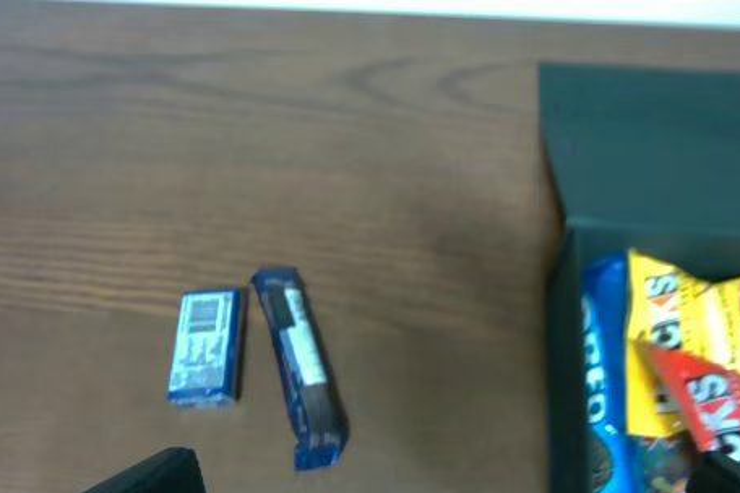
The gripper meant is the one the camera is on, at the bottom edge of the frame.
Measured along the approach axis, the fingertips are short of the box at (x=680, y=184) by 293 mm.
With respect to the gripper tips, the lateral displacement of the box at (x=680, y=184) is 168 mm to the right.
